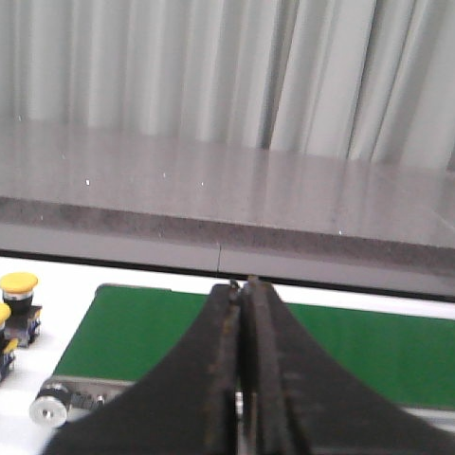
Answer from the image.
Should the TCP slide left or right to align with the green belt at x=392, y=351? Right.
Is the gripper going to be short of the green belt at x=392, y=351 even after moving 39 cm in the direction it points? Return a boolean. False
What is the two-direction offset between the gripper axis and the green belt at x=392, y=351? Right 15.1 cm; down 21.7 cm.
